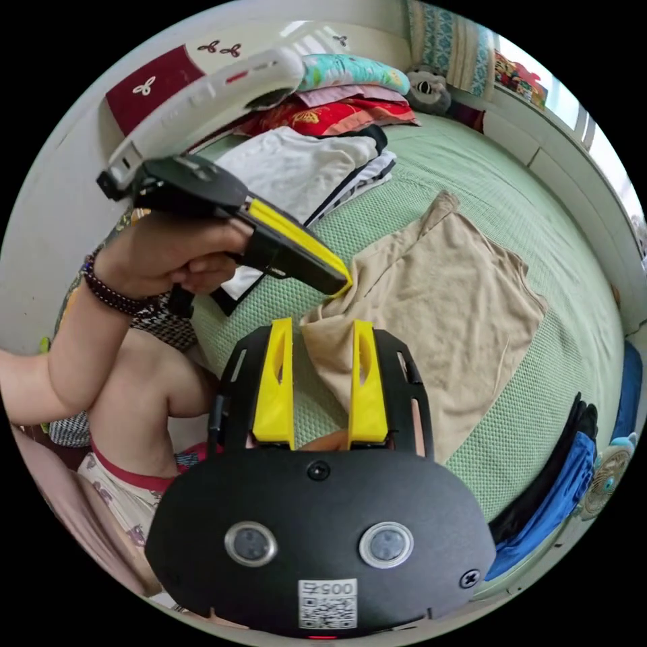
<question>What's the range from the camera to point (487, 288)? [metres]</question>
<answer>0.260 metres.</answer>
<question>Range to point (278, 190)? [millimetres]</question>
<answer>The camera is 284 millimetres from point (278, 190).</answer>
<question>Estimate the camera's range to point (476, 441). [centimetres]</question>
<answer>Its depth is about 21.9 centimetres.</answer>
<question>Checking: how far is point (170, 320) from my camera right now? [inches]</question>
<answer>Close to 27.7 inches.</answer>
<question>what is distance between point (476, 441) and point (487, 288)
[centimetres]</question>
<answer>Around 26.6 centimetres, point to point.</answer>
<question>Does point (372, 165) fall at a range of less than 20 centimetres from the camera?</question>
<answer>no</answer>
